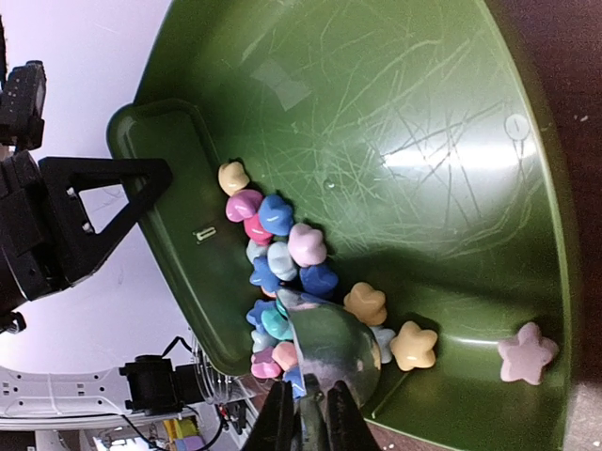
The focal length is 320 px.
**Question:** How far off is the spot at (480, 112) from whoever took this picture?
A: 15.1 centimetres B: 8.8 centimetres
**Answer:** B: 8.8 centimetres

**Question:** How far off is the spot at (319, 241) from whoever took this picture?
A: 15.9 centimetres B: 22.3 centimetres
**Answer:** A: 15.9 centimetres

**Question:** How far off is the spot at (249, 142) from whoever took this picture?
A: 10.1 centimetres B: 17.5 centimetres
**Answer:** B: 17.5 centimetres

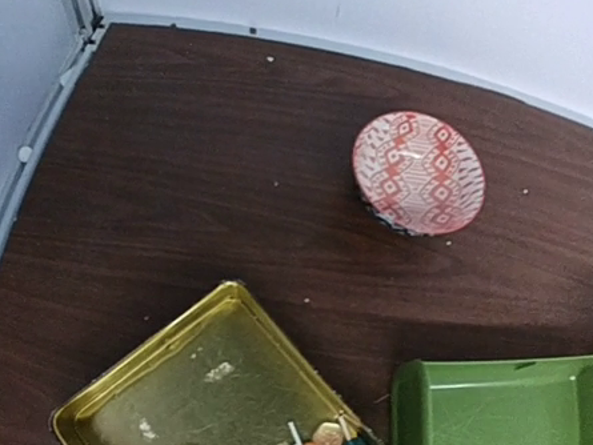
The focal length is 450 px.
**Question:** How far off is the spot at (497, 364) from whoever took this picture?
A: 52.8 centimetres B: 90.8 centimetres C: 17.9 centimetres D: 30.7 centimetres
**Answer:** D: 30.7 centimetres

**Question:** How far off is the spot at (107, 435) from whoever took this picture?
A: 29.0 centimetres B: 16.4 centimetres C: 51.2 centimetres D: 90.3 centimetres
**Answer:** A: 29.0 centimetres

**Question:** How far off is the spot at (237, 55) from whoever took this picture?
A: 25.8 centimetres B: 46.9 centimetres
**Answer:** B: 46.9 centimetres

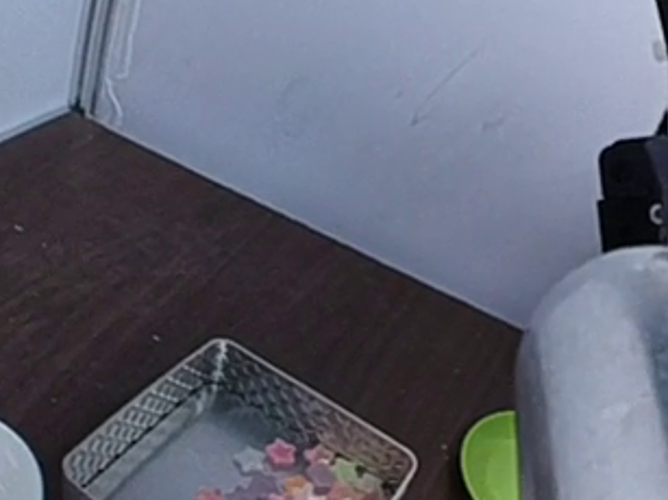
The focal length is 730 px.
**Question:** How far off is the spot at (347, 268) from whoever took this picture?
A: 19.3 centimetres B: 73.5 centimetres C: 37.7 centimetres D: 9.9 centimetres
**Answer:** B: 73.5 centimetres

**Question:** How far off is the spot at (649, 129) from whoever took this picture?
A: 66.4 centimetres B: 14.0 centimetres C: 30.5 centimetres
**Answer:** A: 66.4 centimetres

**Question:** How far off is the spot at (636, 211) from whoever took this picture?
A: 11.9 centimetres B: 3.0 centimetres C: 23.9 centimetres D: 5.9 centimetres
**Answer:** C: 23.9 centimetres

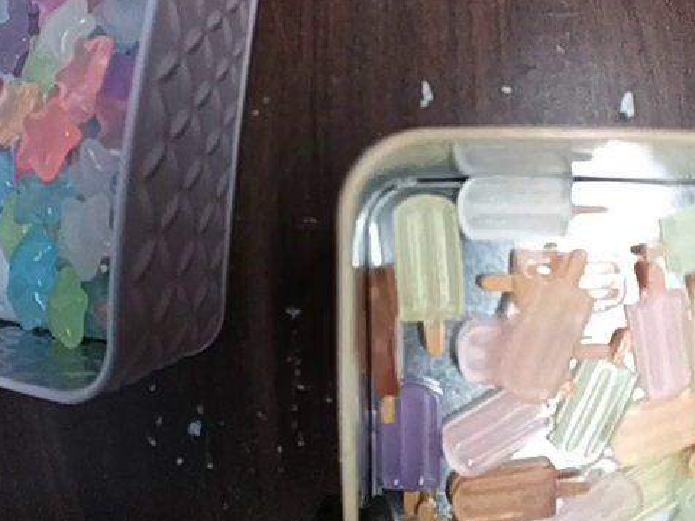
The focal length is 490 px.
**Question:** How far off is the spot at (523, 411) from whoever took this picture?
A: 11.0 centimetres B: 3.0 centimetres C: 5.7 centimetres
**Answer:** A: 11.0 centimetres

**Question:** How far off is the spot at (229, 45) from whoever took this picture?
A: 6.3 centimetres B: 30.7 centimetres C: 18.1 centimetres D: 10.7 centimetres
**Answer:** D: 10.7 centimetres

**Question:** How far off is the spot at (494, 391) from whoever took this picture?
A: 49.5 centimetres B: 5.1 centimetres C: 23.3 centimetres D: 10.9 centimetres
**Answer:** D: 10.9 centimetres

